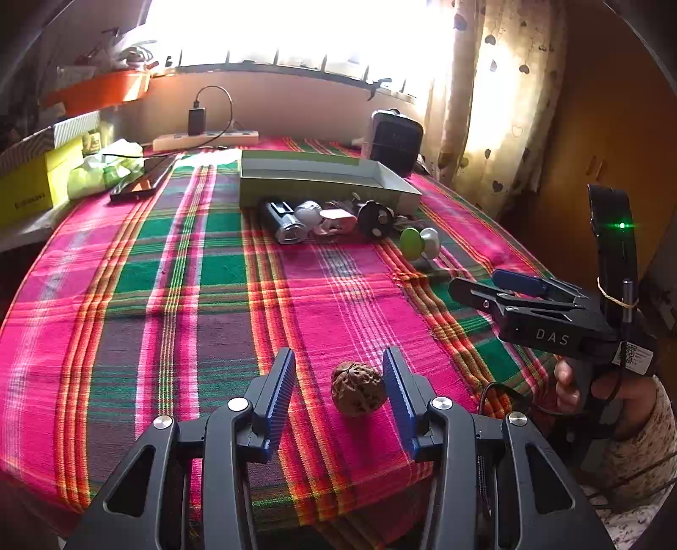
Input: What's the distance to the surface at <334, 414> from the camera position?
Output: That's 12.8 centimetres.
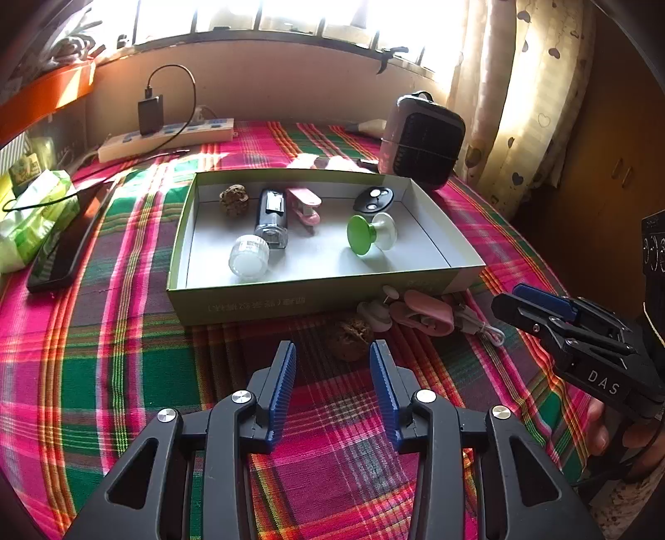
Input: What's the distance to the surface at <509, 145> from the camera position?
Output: That's 61.9 centimetres.
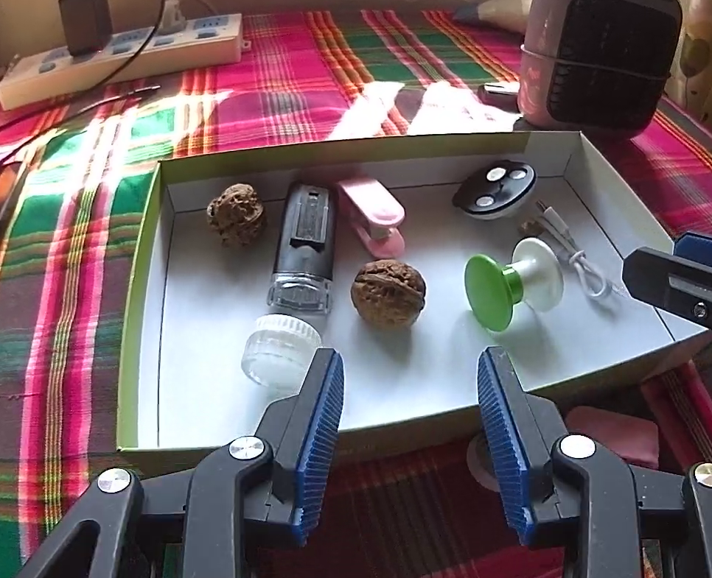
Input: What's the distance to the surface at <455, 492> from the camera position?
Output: That's 15.0 centimetres.
